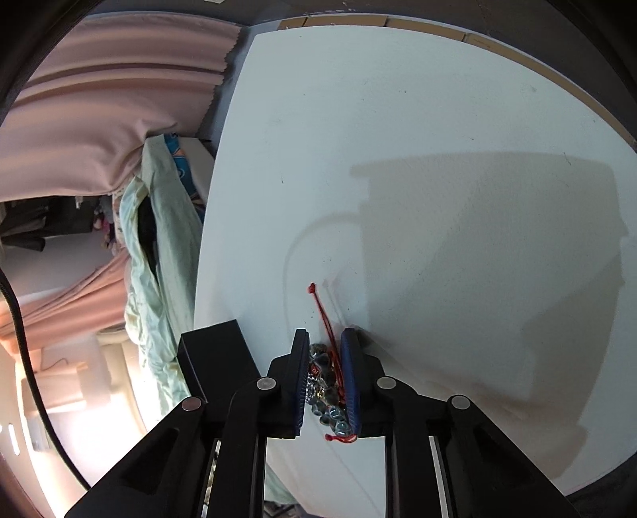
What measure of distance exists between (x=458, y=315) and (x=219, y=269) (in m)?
0.22

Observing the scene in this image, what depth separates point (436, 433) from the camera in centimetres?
6.1

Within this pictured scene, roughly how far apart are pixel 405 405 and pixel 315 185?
0.10 meters

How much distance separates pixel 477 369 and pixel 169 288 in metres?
0.67

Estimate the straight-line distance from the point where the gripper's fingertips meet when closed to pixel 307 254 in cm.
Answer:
4.8

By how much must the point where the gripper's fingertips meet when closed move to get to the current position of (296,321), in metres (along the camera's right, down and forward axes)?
(-0.017, -0.007, 0.021)

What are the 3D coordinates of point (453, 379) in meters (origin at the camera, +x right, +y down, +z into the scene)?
(0.052, 0.041, 0.080)

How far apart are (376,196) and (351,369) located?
0.07 m

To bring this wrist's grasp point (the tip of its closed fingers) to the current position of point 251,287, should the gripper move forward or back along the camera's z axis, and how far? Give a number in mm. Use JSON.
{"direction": "forward", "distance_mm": 58}

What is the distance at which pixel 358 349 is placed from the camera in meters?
0.10

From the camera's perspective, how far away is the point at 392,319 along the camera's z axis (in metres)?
0.10

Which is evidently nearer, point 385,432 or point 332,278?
point 385,432

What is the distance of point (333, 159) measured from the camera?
10.5cm

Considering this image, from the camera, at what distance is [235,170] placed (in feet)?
0.58

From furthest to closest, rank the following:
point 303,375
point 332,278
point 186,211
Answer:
point 186,211, point 332,278, point 303,375

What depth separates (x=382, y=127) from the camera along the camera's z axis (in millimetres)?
83

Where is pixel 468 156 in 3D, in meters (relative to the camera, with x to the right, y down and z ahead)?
(0.047, -0.038, 0.062)

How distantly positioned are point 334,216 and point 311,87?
74mm

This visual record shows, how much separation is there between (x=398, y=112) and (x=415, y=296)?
72mm

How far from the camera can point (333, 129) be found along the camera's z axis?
101 mm

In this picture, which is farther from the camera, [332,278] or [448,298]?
[332,278]

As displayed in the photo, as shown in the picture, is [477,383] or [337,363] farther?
[337,363]

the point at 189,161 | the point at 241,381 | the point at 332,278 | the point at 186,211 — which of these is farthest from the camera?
the point at 189,161

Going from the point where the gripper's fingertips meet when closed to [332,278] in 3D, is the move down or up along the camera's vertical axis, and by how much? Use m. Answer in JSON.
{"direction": "up", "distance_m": 0.035}

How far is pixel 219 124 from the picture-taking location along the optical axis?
1.17 meters

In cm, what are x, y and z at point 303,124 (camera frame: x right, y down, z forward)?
(-1.0, -8.0, 11.4)

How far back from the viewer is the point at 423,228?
0.08 meters
